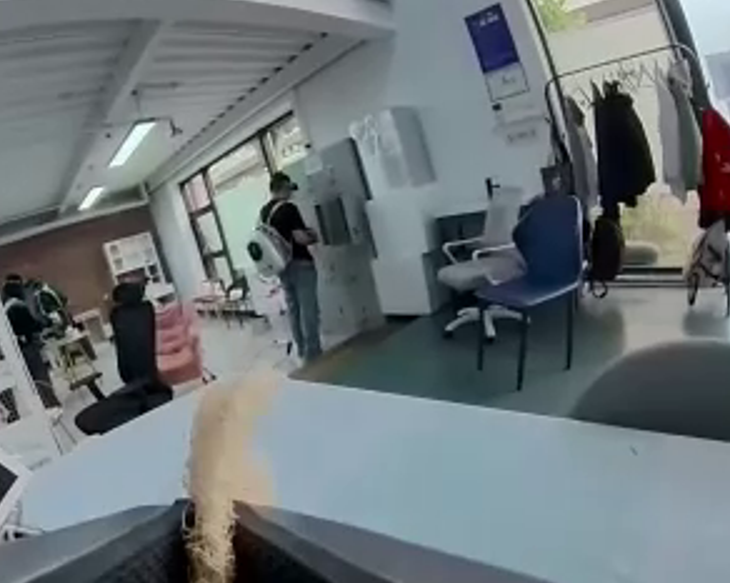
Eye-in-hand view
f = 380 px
What's the depth to the spot at pixel (x=321, y=374)?
(A) 2.81 m (B) 4.65 m
-> A
How far does the camera sit from the spot at pixel (x=321, y=78)?
(A) 2.53 m (B) 5.23 m (C) 1.76 m (D) 3.64 m
-> D
Let me check the distance from the spot at pixel (x=358, y=356) to the spot at pixel (x=361, y=314).
(A) 2.62 m (B) 0.76 m (C) 1.41 m
-> B
